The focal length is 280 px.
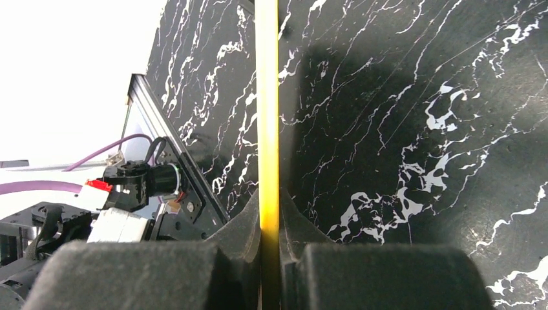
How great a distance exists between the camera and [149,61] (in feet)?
2.137

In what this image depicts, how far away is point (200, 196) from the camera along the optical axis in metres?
0.535

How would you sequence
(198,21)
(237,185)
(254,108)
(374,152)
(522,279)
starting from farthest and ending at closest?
(198,21) → (237,185) → (254,108) → (374,152) → (522,279)

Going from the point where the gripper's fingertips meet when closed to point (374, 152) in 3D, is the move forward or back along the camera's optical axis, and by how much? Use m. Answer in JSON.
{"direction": "forward", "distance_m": 0.143}

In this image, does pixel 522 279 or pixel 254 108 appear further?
pixel 254 108

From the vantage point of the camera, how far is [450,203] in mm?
247

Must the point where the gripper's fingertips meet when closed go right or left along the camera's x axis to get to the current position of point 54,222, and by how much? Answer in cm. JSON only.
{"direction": "left", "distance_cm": 22.6}

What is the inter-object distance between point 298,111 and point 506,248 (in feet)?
0.804

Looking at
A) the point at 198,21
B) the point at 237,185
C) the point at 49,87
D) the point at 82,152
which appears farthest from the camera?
the point at 82,152

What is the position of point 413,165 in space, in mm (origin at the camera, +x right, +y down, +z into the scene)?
(133, 7, 266)

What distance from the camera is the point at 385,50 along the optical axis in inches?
10.92

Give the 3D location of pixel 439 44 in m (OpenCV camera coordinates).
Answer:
(0.146, -0.100, 0.244)

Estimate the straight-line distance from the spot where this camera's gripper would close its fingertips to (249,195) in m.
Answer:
0.290

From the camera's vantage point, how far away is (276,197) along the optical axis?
8.8 cm

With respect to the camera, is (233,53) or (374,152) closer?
(374,152)

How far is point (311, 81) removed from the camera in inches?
13.42

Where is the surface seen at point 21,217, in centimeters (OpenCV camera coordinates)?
(-27.5, 6.5, 30.0)

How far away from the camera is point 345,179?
31.8cm

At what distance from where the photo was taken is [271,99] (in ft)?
0.265

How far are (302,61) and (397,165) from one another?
171 mm

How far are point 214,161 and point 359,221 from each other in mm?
281

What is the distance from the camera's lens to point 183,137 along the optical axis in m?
0.566

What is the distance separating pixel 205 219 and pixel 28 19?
1.601ft

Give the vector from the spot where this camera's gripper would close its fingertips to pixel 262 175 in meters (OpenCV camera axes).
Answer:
(0.004, -0.012, -0.064)

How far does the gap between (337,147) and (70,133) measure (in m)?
0.724

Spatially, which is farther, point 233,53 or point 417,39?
point 233,53

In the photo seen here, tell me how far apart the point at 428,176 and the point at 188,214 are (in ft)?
1.488
